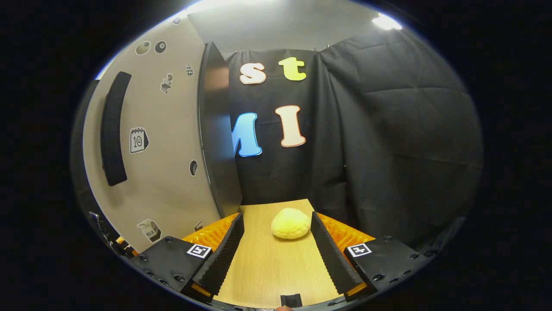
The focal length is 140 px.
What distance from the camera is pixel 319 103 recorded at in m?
0.834

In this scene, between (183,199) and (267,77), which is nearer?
(183,199)

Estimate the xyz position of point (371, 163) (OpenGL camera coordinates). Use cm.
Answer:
(51.9, -3.1, -63.1)

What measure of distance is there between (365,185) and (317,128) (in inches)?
19.87

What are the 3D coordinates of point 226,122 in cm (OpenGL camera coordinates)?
(-22.6, 18.4, -57.0)

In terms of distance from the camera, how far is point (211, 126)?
38.6cm

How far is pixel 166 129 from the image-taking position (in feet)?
0.643

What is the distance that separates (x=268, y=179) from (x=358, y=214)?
0.647 meters

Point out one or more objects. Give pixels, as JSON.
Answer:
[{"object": "table", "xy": [267, 268]}]

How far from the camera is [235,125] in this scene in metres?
0.800

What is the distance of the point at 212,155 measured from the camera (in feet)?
1.250

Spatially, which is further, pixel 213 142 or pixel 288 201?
pixel 288 201

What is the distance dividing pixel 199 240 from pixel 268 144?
79.0cm

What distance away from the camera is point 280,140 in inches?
33.66

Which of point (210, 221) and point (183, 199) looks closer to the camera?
point (183, 199)

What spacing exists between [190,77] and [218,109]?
211mm

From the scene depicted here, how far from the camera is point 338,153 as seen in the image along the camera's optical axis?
0.818m

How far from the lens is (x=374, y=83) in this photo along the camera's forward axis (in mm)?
501
